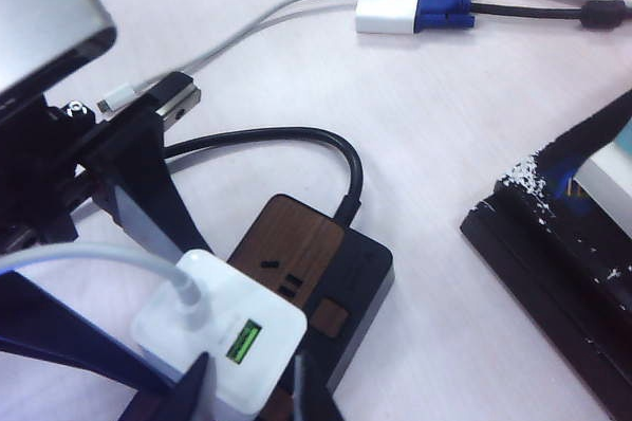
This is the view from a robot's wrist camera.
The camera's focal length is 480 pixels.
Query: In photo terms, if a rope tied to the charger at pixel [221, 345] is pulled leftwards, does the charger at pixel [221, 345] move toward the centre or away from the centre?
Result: Away from the centre.
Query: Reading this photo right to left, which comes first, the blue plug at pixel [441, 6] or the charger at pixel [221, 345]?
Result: The blue plug.
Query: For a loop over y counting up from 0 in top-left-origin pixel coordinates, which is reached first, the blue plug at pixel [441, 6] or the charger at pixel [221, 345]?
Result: The blue plug.
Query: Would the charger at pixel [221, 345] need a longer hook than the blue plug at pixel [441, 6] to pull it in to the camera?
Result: No.
